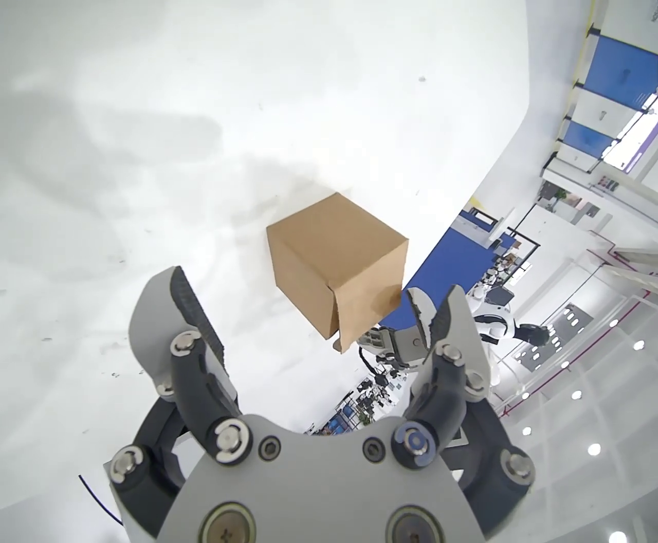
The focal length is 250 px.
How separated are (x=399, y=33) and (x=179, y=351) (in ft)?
0.76

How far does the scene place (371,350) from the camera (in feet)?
0.91

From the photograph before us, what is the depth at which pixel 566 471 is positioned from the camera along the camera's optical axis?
167.67 inches

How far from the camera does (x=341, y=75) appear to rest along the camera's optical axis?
153mm

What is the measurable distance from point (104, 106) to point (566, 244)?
320.97 inches

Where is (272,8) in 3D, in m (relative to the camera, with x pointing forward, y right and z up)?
(0.107, -0.022, 0.127)

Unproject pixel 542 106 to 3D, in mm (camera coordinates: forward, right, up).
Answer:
(2623, 2591, 1998)

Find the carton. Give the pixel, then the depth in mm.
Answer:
[334, 257], 179 mm

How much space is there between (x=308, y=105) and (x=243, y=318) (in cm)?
19.6

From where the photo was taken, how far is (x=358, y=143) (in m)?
0.20

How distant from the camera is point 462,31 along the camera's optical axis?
0.20 meters

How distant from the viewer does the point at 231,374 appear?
31.4 cm

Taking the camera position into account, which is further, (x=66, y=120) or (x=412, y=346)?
(x=412, y=346)

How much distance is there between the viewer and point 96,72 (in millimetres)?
84

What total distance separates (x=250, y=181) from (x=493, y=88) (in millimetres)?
349

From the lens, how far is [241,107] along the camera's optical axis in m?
0.13

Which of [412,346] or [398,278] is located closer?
[398,278]

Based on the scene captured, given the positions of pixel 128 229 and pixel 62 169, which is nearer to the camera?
pixel 62 169
